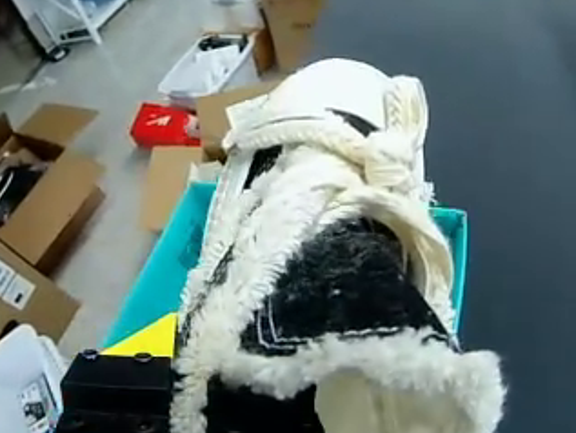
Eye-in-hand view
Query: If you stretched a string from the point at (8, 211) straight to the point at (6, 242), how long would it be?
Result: About 19.5cm
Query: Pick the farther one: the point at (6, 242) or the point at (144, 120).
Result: The point at (144, 120)
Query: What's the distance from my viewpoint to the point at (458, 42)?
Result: About 57.4cm
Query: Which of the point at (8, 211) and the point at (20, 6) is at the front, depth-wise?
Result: The point at (8, 211)
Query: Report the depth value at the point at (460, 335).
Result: About 33.7cm
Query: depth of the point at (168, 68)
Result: About 205.6cm
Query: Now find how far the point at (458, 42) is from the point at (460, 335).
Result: About 48.4cm
